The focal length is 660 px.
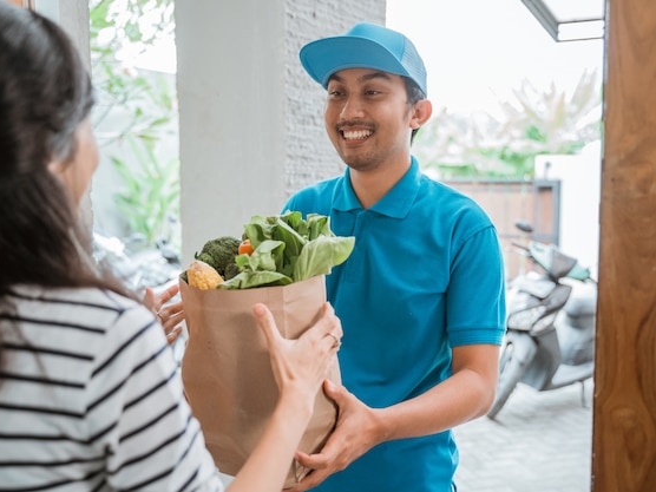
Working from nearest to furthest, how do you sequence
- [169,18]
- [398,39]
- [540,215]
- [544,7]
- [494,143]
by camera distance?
[398,39] → [544,7] → [169,18] → [540,215] → [494,143]

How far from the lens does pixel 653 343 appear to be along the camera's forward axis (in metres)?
1.10

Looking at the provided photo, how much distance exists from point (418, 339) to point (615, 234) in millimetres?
448

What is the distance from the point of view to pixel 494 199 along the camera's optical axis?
860cm

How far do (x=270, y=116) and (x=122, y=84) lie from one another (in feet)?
13.9

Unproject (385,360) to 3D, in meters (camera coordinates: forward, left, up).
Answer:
(1.38, -0.12, -0.24)

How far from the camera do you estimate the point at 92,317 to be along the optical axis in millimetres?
704

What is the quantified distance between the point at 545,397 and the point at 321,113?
3463 millimetres

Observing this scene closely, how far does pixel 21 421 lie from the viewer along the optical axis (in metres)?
0.69

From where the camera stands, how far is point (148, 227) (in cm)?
778

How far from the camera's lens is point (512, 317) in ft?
14.9

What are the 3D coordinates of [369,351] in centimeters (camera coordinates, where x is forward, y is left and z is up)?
(139, -9, -22)

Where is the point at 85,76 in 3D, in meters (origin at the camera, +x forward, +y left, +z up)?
(0.77, 0.29, 0.20)

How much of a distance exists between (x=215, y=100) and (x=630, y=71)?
1.83 metres

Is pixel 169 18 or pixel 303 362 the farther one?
pixel 169 18

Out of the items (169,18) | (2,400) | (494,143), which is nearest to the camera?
(2,400)

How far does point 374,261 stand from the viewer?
4.64 feet

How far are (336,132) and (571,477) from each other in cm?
301

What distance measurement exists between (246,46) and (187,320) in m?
1.62

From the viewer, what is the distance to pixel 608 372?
3.70 ft

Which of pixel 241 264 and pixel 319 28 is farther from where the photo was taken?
pixel 319 28

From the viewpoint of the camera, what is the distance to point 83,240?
30.8 inches

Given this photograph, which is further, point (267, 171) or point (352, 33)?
point (267, 171)
